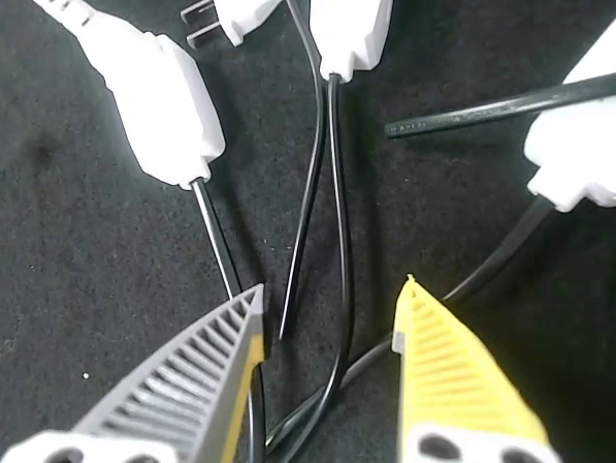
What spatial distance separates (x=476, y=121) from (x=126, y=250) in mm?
140

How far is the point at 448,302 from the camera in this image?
0.136 meters

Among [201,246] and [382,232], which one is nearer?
[382,232]

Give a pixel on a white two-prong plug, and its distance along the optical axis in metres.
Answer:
(242, 2), 0.167 metres

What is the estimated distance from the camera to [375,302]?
0.145 m

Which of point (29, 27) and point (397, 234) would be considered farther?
point (29, 27)

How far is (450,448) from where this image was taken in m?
0.080

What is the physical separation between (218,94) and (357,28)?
0.066 meters

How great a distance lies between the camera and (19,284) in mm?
213

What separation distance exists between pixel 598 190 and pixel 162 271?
0.146 metres

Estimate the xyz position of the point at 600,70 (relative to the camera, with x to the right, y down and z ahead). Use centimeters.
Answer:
(6.9, -3.8, 11.2)

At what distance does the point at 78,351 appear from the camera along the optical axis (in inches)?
7.60

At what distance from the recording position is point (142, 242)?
0.187 m

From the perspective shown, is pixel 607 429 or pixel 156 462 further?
pixel 607 429

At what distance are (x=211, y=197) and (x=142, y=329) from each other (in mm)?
58

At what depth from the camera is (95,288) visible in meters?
0.194

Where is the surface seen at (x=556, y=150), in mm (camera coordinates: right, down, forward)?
(61, -20, 116)

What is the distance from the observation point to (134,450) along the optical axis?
0.240ft
